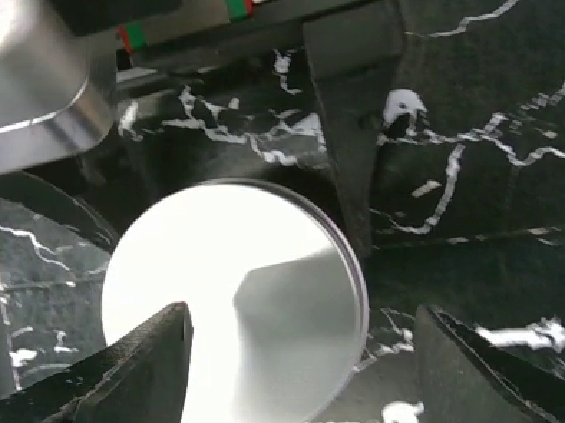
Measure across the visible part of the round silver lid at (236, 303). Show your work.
Real size ≈ 8.0 cm
Edge pixels: (161, 202), (316, 412)
Apparent size = √((316 - 161)² + (412 - 202)²) = 261 px
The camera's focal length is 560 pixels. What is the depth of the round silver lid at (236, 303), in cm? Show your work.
Depth = focal length · real size / apparent size = 560 · 8.0 / 261 = 17.2 cm
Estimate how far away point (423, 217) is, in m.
0.230
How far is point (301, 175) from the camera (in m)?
0.236
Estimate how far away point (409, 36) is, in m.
0.224
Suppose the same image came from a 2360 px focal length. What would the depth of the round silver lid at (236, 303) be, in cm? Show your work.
Depth = focal length · real size / apparent size = 2360 · 8.0 / 261 = 72.3 cm
